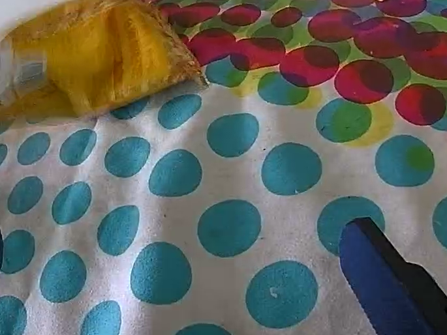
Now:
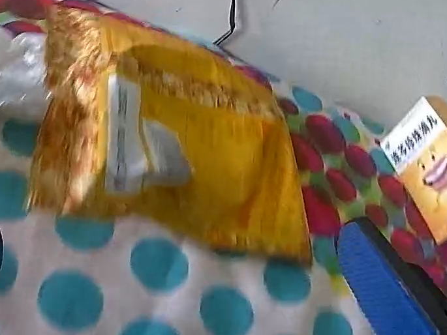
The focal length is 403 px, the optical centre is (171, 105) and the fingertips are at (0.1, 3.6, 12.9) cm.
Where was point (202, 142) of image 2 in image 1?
[65, 52]
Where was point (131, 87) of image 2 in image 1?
[5, 53]
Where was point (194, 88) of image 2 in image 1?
[51, 27]
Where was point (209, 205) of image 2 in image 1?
[75, 84]
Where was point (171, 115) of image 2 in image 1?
[39, 51]
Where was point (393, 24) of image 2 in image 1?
out of view
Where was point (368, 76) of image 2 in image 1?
out of view
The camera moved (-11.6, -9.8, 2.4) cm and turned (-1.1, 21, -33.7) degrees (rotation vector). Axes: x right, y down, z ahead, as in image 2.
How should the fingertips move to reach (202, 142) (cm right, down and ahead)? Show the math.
In image 1: (65, 52)
Lens distortion: small
Without the rotation = (65, 52) rotated by (1.1, -21, 33.7) degrees = (-47, -70)
Parallax in x = -47 - 202 = -249 px
Pixels from centre = -47 - 171 = -218 px
Depth = (focal length * move right - pixels from centre * move ahead) / parallax = (403 * (-11.6) - (-218) * 2.4) / (-249) = (-4674.8 - (-523.2)) / (-249) = -4151.6 / (-249) = 16.7 cm
Right of the camera = (x - centre x) * depth / focal length = (202 - 171) * 16.7 / 403 = 1.3 cm
Down from the camera = (y - centre y) * depth / focal length = (142 - 105) * 16.7 / 403 = 1.5 cm
From the fingertips = (right, down, depth) - fingertips = (1.3, 1.5, 16.7) - (0.1, 3.6, 12.9) = (1.2, -2.1, 3.8) cm
Would closing now pinch that exact spot? no
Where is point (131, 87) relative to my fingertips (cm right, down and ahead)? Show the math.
In image 1: (5, 53)
Lens distortion: significant, but it mostly cancels in the depth
Without the rotation = (5, 53) rotated by (1.1, -21, 33.7) degrees = (-119, -121)
Parallax in x = -119 - 131 = -250 px
Pixels from centre = -119 - 171 = -290 px
Depth = (focal length * move right - pixels from centre * move ahead) / parallax = (403 * (-11.6) - (-290) * 2.4) / (-250) = (-4674.8 - (-696)) / (-250) = -3978.8 / (-250) = 15.9 cm
Right of the camera = (x - centre x) * depth / focal length = (131 - 171) * 15.9 / 403 = -1.6 cm
Down from the camera = (y - centre y) * depth / focal length = (87 - 105) * 15.9 / 403 = -0.7 cm
From the fingertips = (right, down, depth) - fingertips = (-1.6, -0.7, 15.9) - (0.1, 3.6, 12.9) = (-1.7, -4.3, 3.0) cm
Would closing now pinch that exact spot? no
